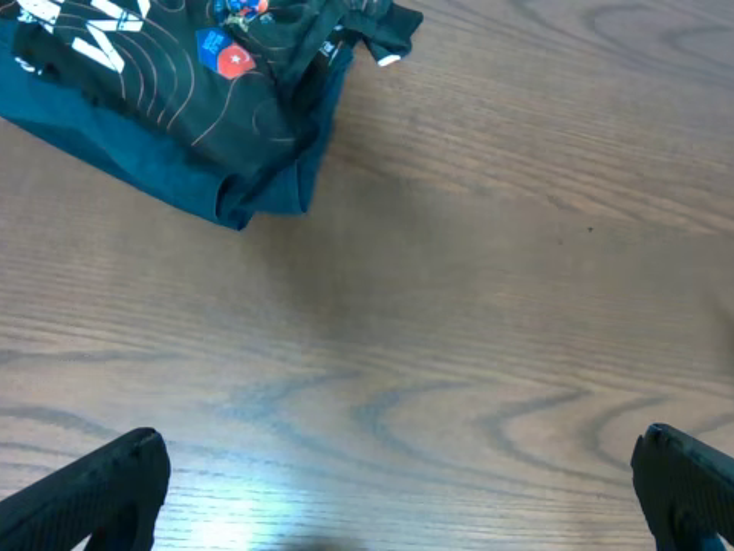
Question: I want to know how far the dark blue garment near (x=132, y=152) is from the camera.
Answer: about 378 mm

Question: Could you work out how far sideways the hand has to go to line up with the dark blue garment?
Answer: left by 208 mm

